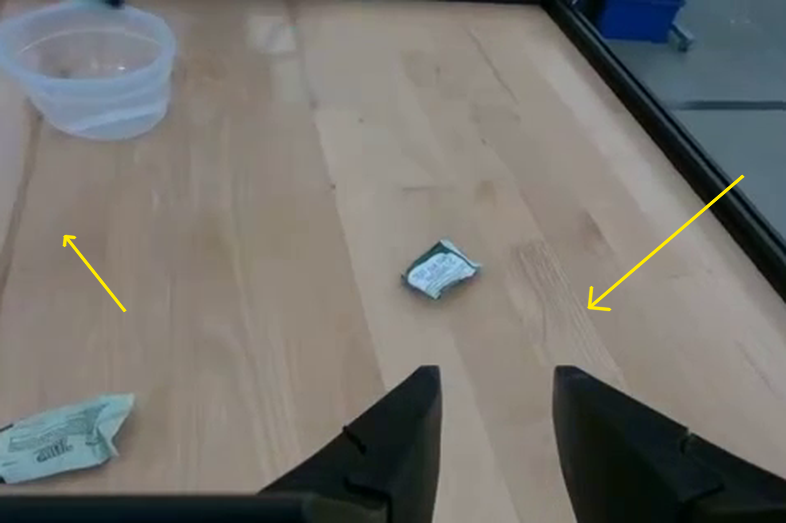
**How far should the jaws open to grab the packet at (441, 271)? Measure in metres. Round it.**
0.03 metres.

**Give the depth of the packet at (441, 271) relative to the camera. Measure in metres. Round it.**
0.34 metres.

